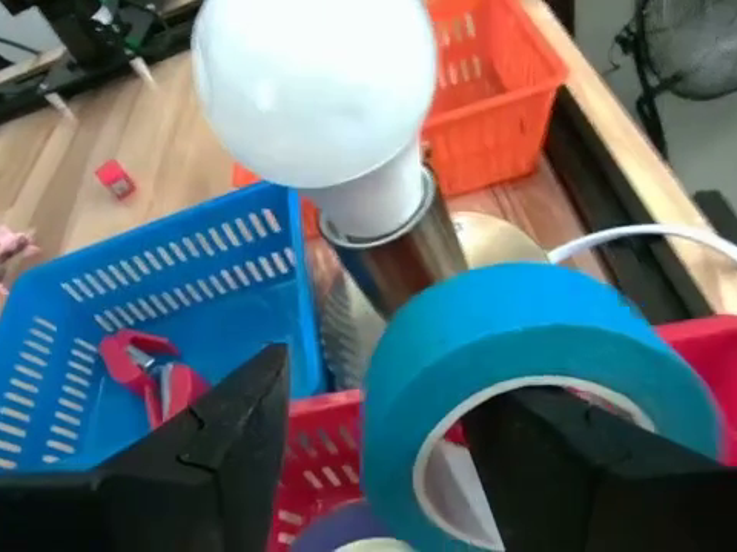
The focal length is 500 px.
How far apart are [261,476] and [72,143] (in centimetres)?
48.5

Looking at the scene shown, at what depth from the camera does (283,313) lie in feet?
0.802

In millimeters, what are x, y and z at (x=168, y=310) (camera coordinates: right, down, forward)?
(-108, 19, 259)

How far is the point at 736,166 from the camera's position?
1.233 meters

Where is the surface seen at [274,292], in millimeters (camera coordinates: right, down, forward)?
(-49, 8, 255)

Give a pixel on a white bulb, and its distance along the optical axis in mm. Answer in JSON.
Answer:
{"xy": [315, 69], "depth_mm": 102}

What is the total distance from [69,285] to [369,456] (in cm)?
22.0

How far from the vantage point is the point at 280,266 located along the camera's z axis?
0.249 metres

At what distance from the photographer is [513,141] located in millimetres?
232

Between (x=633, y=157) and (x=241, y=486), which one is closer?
(x=241, y=486)

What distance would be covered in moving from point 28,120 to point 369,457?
0.617 meters

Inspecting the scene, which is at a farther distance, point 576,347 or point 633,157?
point 633,157

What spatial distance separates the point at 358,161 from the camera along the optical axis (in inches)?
4.55

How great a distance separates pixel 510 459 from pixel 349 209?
0.078m

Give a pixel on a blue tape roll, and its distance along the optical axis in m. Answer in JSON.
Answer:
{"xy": [530, 345], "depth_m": 0.075}

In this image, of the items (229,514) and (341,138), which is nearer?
(229,514)

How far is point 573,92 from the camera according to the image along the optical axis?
0.286m

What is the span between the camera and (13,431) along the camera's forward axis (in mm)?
200

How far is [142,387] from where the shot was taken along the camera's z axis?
0.227 m
